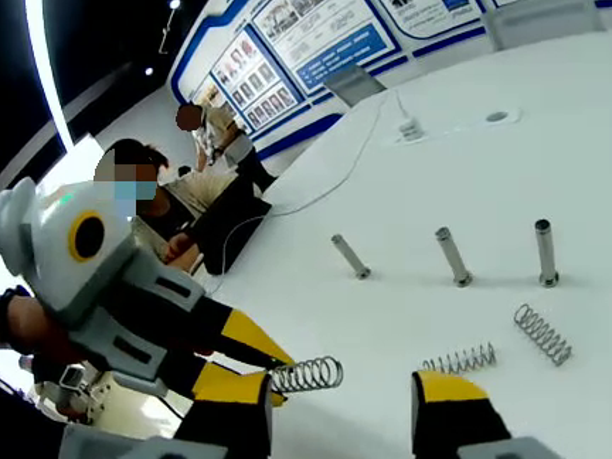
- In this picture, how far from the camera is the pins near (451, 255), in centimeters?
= 21.2
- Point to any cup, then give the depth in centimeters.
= No cup in this image
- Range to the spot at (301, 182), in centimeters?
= 75.3
